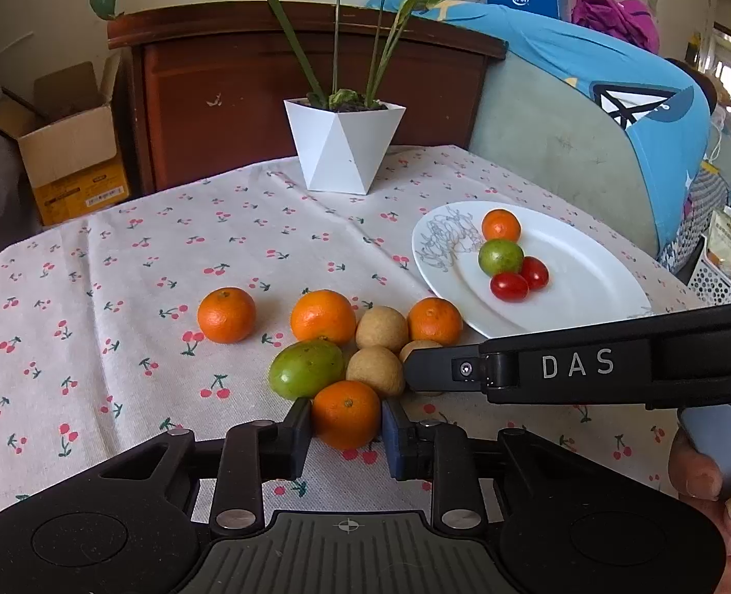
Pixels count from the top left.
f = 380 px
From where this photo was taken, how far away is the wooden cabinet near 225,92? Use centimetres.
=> ~30.2 cm
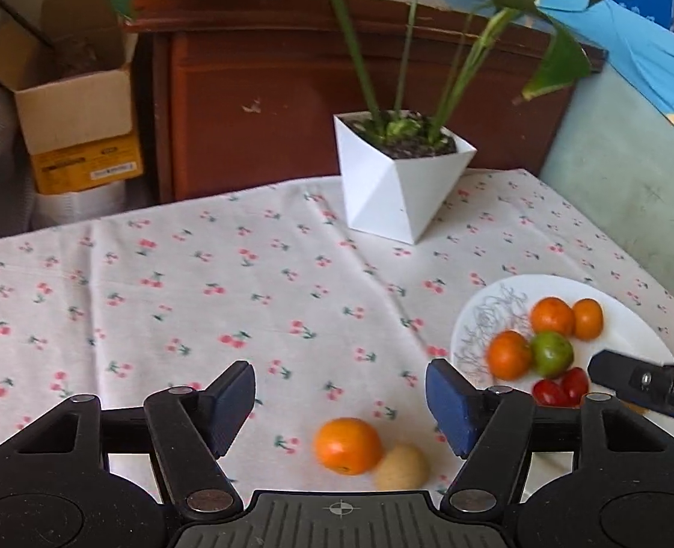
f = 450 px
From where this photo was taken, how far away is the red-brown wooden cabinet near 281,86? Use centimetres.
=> ~32.2 cm
